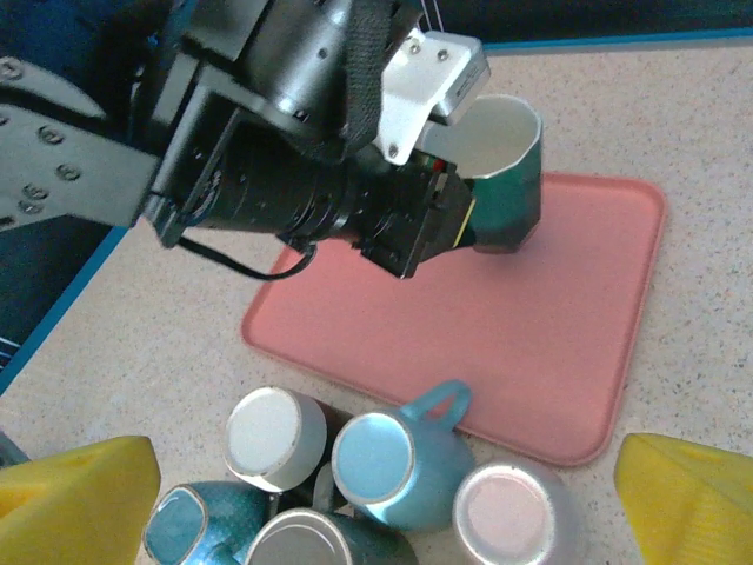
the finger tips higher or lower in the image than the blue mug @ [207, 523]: higher
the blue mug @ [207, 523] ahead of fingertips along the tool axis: 13.6 centimetres
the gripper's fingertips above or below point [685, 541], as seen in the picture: above
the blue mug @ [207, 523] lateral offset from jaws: 11.7 centimetres to the left
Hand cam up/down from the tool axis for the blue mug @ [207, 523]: down
